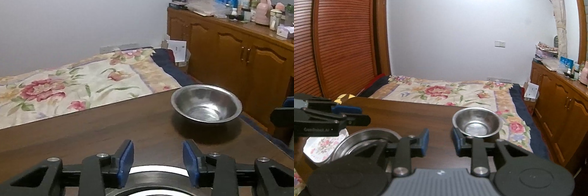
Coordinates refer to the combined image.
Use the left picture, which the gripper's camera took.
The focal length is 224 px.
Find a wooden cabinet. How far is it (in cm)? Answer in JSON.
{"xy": [243, 52], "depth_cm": 149.0}
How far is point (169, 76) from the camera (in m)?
1.251
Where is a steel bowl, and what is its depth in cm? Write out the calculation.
Pixel: (206, 106)
Edge pixels: (170, 98), (241, 111)
Apparent size = √((241 - 170)² + (111 - 98)²) = 72 px
True size ≈ 13.4 cm
Distance from the camera = focal length · true size / apparent size = 224 · 13.4 / 72 = 41.7 cm
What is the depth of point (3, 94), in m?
1.012
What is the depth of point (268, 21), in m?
1.496
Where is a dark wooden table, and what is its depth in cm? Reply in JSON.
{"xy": [69, 146], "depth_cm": 34.7}
